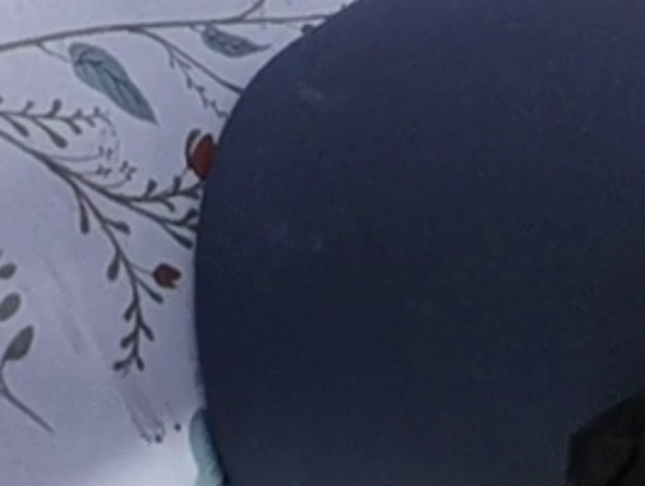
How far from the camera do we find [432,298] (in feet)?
0.38

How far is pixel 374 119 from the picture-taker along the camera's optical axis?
13.0 centimetres

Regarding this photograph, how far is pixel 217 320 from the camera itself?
6.10 inches

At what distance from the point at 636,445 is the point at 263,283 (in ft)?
0.25

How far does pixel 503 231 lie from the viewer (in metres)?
0.11

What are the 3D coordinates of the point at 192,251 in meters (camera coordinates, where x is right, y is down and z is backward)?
(-0.026, 0.002, -0.167)

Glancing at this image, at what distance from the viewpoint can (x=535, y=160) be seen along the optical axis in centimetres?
10.4

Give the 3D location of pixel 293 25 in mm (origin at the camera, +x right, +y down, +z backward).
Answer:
(-8, -57, -216)

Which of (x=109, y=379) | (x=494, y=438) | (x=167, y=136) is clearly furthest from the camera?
(x=167, y=136)

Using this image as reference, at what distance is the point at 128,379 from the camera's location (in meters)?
0.15

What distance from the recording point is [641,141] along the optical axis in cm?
9.3

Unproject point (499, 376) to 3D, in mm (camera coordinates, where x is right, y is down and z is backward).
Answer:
(23, 18, -107)

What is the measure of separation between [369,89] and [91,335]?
6.4 centimetres

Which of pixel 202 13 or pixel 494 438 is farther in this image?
pixel 202 13

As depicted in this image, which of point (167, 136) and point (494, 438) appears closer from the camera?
point (494, 438)

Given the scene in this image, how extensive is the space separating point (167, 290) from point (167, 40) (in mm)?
56

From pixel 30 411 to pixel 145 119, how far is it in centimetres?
6.5

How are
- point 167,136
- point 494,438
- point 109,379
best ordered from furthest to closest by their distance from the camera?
1. point 167,136
2. point 109,379
3. point 494,438

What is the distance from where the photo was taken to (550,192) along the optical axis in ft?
0.33

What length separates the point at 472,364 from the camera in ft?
0.36

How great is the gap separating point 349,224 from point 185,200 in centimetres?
5.2
